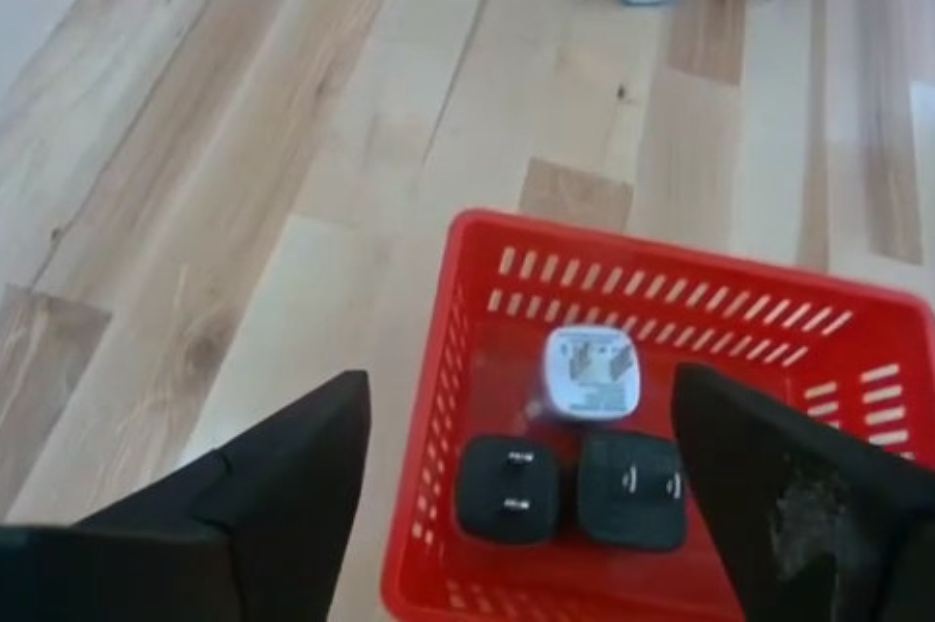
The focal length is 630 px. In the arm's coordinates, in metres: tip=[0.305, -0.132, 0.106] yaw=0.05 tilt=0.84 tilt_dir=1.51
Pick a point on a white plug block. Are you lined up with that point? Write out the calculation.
White plug block: at (590, 375)
Going straight down, the gripper lands at: (476, 475)
Error right in the image ≈ 0.036 m
Error up in the image ≈ 0.030 m
Image right, in the arm's axes = (cos(yaw), sin(yaw)) = (cos(0.05), sin(0.05)) = (0.999, 0.050)
Image up, in the arm's axes = (-sin(yaw), cos(yaw)) = (-0.050, 0.999)
Move = error right * image right + error up * image up = 0.036 * (0.999, 0.050) + 0.030 * (-0.050, 0.999) = (0.034, 0.032) m
New position = tip + move = (0.305, -0.132) + (0.034, 0.032) = (0.339, -0.100) m
Distance to move = sqrt(0.034^2 + 0.032^2) = 0.047 m
Lined up (within 0.02 m)? 0.047 >= 0.02, so no
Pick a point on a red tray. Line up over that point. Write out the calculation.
Red tray: at (854, 344)
Going straight down, the gripper lands at: (476, 475)
Error right in the image ≈ 0.127 m
Error up in the image ≈ 0.045 m
Image right, in the arm's axes = (cos(yaw), sin(yaw)) = (cos(0.05), sin(0.05)) = (0.999, 0.050)
Image up, in the arm's axes = (-sin(yaw), cos(yaw)) = (-0.050, 0.999)
Move = error right * image right + error up * image up = 0.127 * (0.999, 0.050) + 0.045 * (-0.050, 0.999) = (0.125, 0.051) m
New position = tip + move = (0.305, -0.132) + (0.125, 0.051) = (0.430, -0.081) m
Distance to move = sqrt(0.125^2 + 0.051^2) = 0.135 m
Lined up before moving (within 0.02 m)? 0.135 >= 0.02, so no
